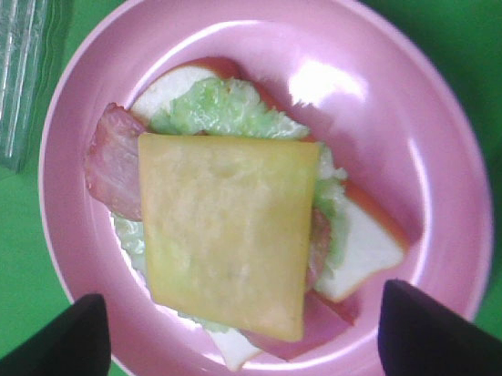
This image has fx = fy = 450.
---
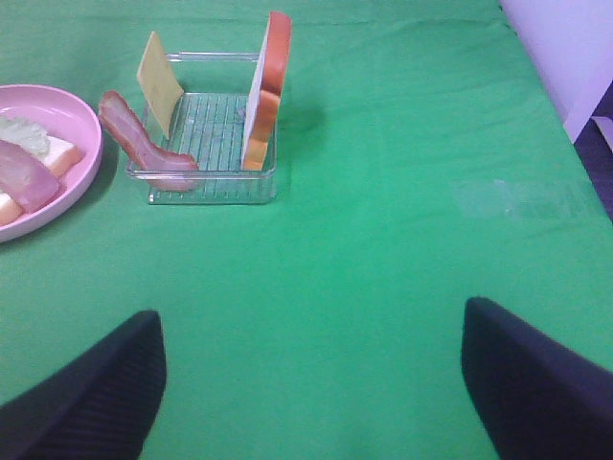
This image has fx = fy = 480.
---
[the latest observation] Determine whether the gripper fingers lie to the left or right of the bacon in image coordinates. right
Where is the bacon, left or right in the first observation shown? left
